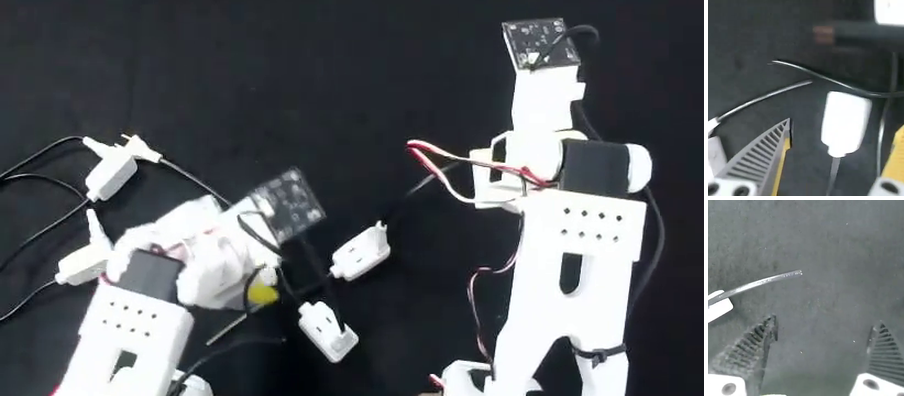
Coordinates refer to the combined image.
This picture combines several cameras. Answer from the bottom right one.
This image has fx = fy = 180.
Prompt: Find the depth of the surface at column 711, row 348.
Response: 25.3 cm

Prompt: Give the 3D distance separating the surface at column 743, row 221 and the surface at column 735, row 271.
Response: 6.7 cm

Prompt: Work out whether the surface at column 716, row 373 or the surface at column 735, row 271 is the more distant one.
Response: The surface at column 735, row 271

